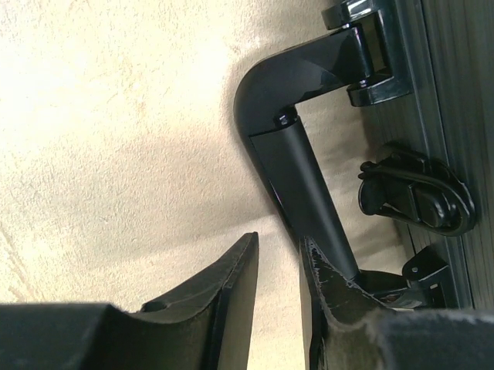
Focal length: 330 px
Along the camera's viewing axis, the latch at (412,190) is 12.8 cm out.
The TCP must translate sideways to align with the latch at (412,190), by 5.3 cm to the right.
